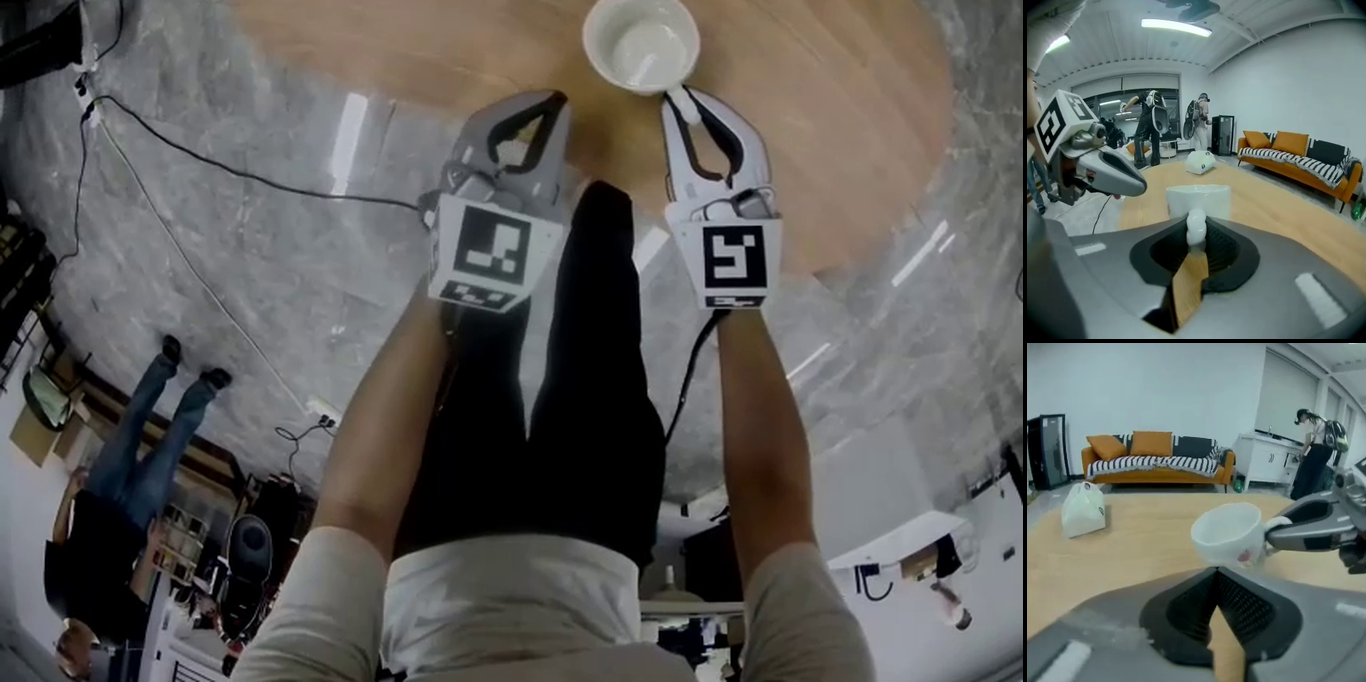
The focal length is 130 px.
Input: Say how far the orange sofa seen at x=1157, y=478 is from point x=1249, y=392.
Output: About 1.88 metres
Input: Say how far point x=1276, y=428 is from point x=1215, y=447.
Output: About 1.34 metres
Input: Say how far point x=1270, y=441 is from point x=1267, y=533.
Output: About 1.85 metres
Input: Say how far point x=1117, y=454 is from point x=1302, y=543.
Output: About 1.77 metres
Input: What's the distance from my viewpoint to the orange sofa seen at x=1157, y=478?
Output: About 1.40 metres
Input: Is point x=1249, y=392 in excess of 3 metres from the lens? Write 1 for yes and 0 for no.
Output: 0
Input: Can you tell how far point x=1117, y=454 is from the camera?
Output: About 1.37 metres
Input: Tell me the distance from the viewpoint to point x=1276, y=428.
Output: About 1.91 metres
